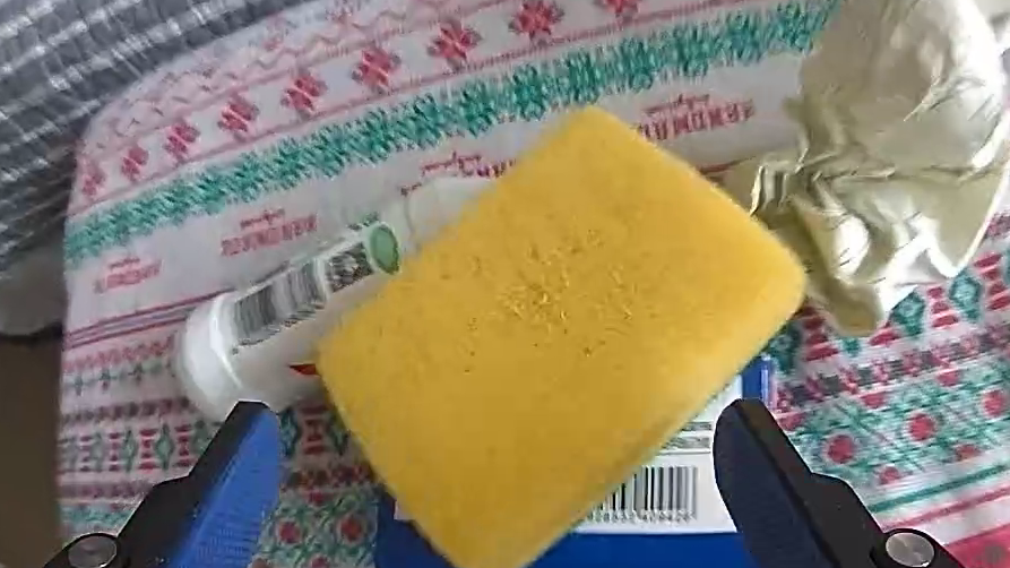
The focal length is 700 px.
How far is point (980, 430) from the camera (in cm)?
13.9
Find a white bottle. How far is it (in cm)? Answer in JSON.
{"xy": [248, 344], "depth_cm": 17.4}
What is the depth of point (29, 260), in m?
0.433
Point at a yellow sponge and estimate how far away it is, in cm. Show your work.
Position in the image: (543, 344)
Opposite edges: (388, 486), (715, 189)
Apparent span = √((715 − 388)² + (486 − 189)²) = 442 px
True span ≈ 8.4 cm
Depth = focal length × true span / apparent span = 700 × 8.4 / 442 = 13.3 cm
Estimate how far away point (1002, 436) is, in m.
0.137
